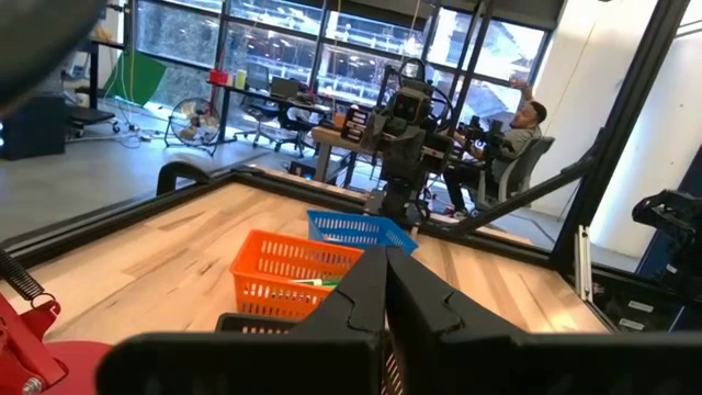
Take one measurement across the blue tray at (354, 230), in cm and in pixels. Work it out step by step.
Physical size ≈ 16.1 cm
Edges: (308, 225), (409, 237)
Size in the image = √((409 - 308)² + (237 - 225)²) = 102 px
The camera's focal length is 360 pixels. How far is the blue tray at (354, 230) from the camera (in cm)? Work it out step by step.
Distance = focal length · physical size / size in the image = 360 · 16.1 / 102 = 56.8 cm
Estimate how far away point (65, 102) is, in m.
3.002
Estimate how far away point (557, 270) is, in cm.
72.3
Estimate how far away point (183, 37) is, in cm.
410.7
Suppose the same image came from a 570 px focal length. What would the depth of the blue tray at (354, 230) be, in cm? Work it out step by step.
Distance = focal length · physical size / size in the image = 570 · 16.1 / 102 = 90.0 cm
